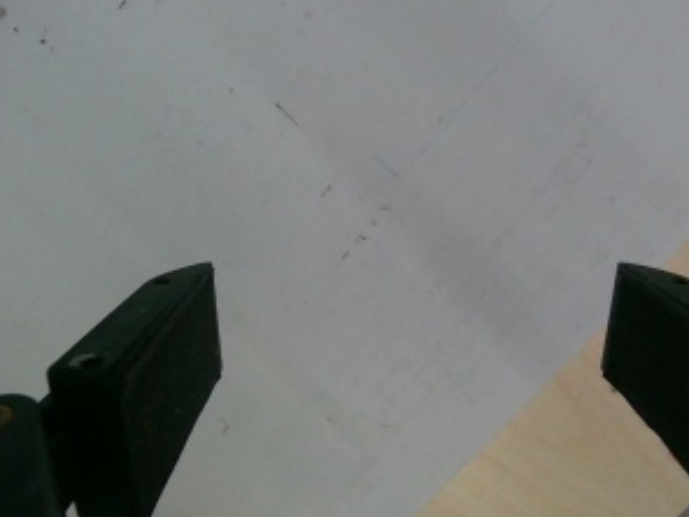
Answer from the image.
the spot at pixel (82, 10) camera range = 9.3 in.
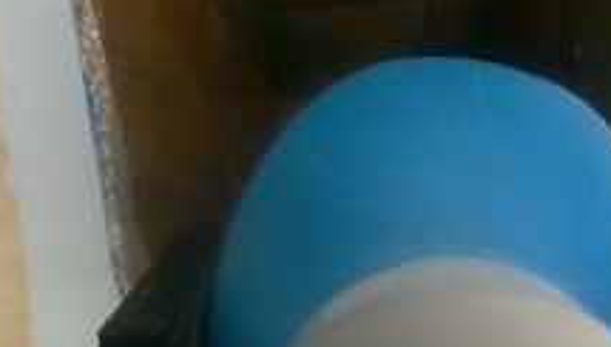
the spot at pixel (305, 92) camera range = 10.8 in.
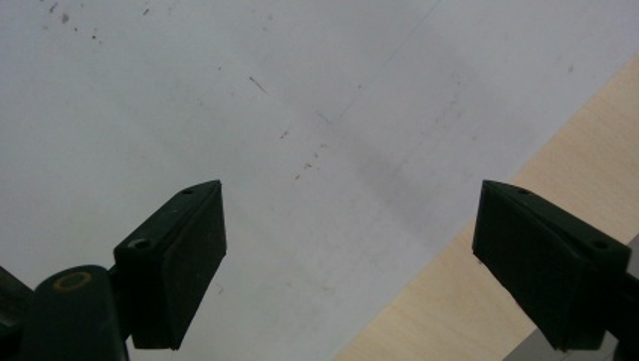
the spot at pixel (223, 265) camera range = 9.8 in.
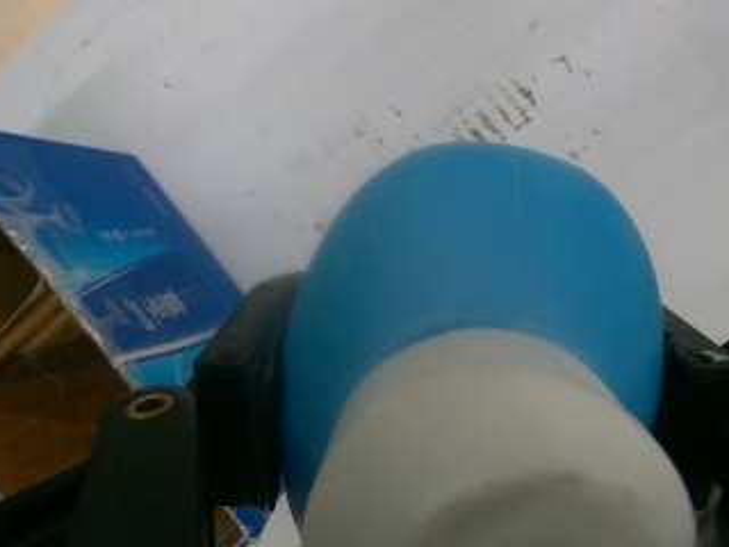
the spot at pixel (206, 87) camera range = 14.8 in.
